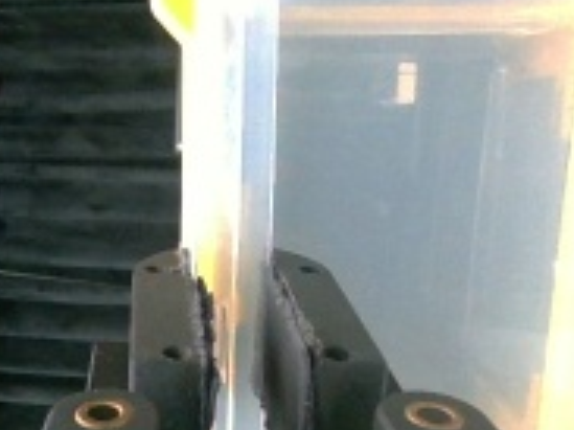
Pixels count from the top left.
The depth of point x=45, y=32 is 1.9 m.
The camera sees point x=89, y=321 at a depth of 2.0 m.
In camera coordinates, point x=51, y=302 has a depth of 2.0 m.
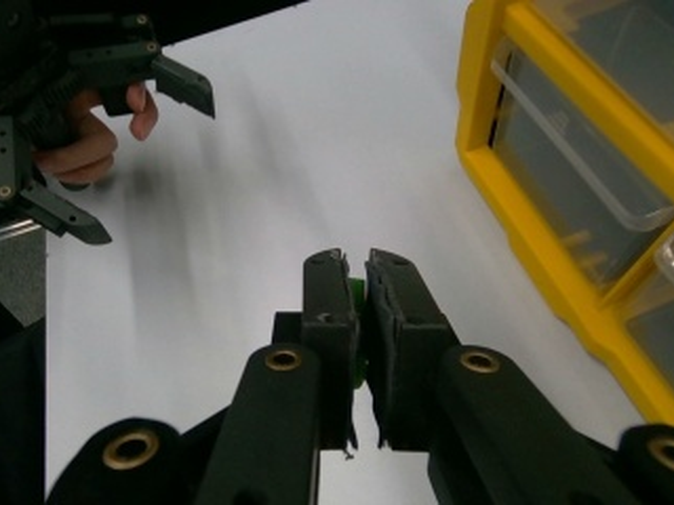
The depth of point x=211, y=341 is 0.3 m.
The camera sees point x=194, y=274 at a depth of 0.3 m.
In camera coordinates, point x=22, y=144 has a depth of 0.2 m.
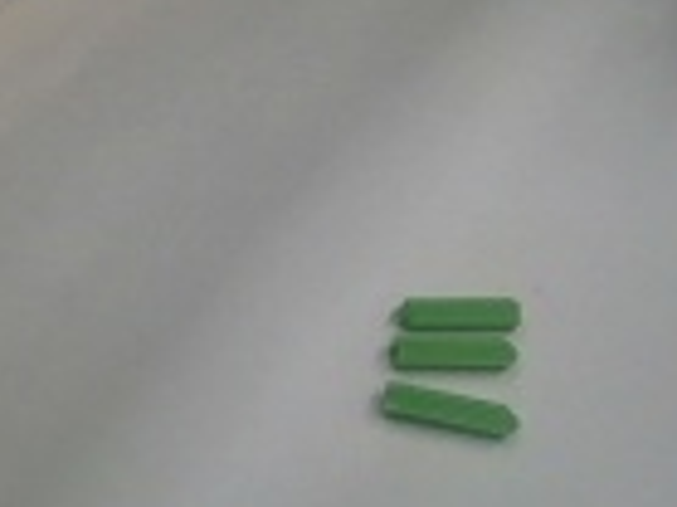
The camera sees point x=650, y=197 at a depth of 0.3 m.
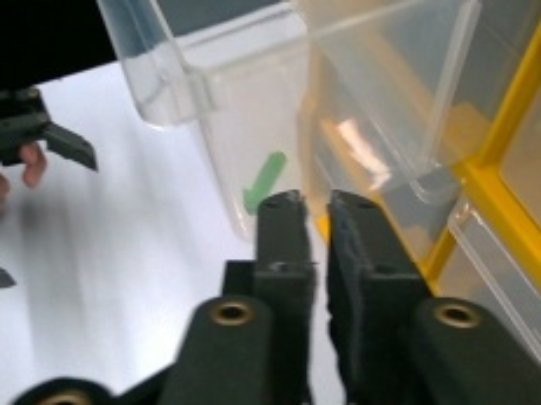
The camera sees point x=40, y=375 at a depth of 0.4 m.
